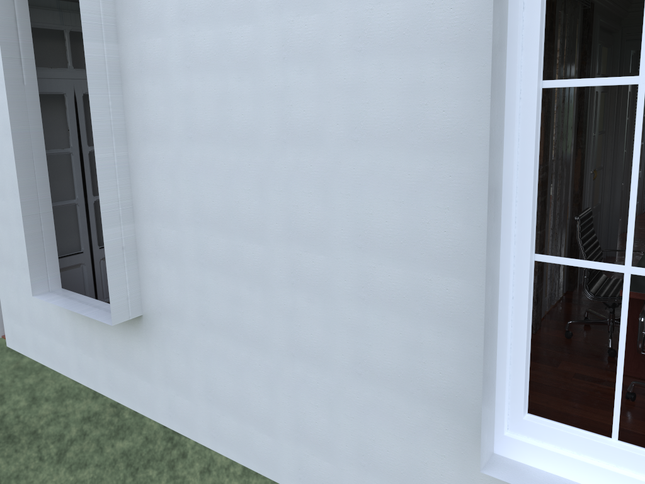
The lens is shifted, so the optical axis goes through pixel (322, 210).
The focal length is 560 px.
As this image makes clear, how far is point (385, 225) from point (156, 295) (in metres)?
1.66

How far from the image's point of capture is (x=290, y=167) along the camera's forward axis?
2.50 meters

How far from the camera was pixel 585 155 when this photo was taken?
217 inches

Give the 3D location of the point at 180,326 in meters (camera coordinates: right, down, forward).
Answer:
(-0.81, 0.66, 3.19)

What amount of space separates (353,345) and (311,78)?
1165mm

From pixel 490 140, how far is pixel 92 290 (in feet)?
13.8

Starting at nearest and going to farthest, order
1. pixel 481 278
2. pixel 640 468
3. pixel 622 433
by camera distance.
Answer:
pixel 640 468, pixel 481 278, pixel 622 433

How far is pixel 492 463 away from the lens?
1.91 m

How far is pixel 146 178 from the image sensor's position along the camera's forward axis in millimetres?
3152

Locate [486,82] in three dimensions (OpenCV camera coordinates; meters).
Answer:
(0.56, -0.44, 1.91)

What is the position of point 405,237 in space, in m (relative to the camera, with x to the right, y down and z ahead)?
(0.33, 0.11, 2.20)

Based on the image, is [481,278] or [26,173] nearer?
[481,278]

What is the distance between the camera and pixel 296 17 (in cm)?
234

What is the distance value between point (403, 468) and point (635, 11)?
19.6 feet

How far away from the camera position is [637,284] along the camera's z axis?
11.6ft

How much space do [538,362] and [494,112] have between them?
9.94 feet

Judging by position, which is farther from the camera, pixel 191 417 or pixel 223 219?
pixel 191 417

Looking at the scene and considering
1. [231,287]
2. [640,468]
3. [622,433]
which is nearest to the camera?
[640,468]

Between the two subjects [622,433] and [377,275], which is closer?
[377,275]

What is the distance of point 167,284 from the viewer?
10.5 feet

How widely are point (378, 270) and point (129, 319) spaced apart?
1766mm

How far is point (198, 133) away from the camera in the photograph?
283 cm

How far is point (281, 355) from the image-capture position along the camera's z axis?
2728mm
